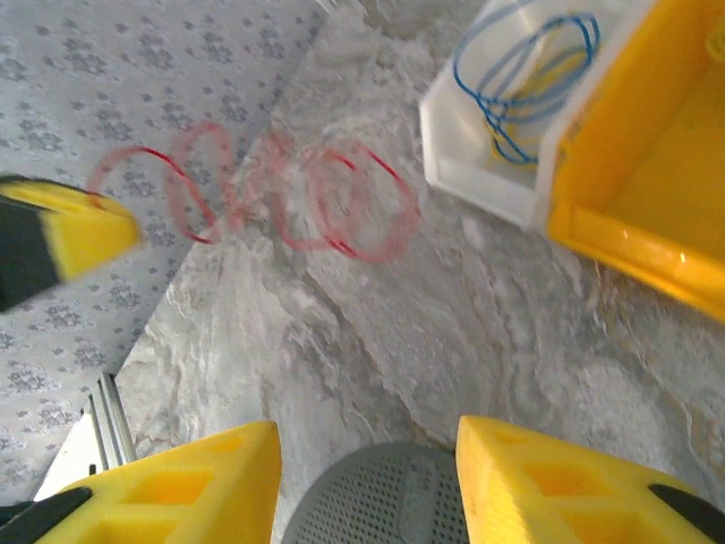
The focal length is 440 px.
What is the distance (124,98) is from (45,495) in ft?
2.102

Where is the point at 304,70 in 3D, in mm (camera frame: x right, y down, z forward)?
(-88, -296, 646)

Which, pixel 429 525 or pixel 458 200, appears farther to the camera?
pixel 458 200

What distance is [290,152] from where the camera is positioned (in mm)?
591

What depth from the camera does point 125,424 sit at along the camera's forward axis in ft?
2.056

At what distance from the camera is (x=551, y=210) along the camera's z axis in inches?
10.65

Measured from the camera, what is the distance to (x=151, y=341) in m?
0.664

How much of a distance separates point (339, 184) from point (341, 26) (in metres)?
0.278

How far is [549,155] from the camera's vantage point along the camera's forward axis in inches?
10.01

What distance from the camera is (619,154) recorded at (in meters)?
0.269

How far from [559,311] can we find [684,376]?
0.255 feet

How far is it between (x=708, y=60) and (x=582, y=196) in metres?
0.119

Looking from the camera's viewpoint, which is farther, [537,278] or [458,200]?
[458,200]

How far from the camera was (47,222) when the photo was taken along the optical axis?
0.665 feet

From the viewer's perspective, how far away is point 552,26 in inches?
12.90

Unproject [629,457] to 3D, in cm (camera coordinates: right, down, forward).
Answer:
(14.6, 10.2, 24.1)

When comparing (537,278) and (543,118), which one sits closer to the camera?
(537,278)

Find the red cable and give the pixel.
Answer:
(339, 245)
